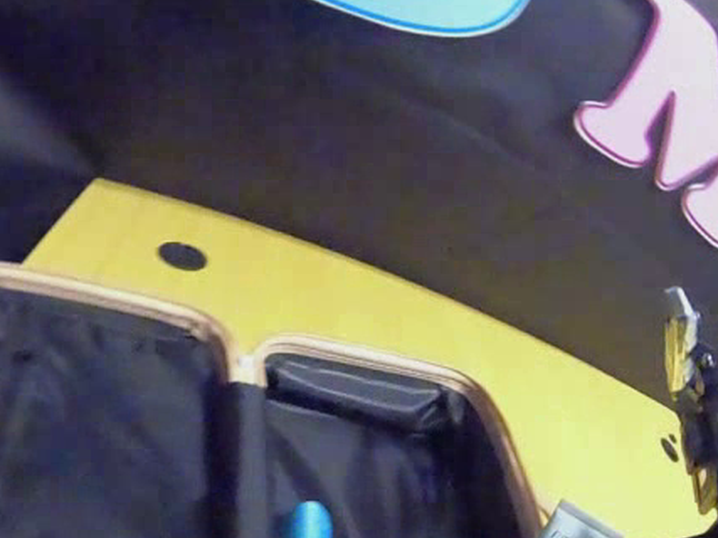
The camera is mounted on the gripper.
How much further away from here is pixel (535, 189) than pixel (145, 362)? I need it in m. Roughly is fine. 0.28 m farther.
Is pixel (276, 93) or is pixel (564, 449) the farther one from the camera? That would be pixel (564, 449).
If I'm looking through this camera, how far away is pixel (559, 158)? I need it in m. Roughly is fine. Approximately 0.56 m.
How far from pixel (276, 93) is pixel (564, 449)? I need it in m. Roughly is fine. About 0.53 m apart.
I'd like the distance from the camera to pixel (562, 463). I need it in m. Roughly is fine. It's about 0.57 m away.
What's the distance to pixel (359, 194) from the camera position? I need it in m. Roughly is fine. Around 0.61 m.
